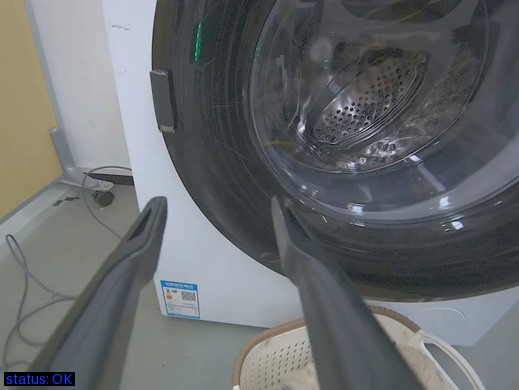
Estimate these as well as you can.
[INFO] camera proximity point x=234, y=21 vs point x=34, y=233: point x=234, y=21
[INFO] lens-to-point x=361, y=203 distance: 15 inches
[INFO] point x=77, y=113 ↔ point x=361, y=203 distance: 37 inches
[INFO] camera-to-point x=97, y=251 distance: 27 inches
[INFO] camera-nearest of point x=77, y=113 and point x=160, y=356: point x=160, y=356
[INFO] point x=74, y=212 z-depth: 33 inches
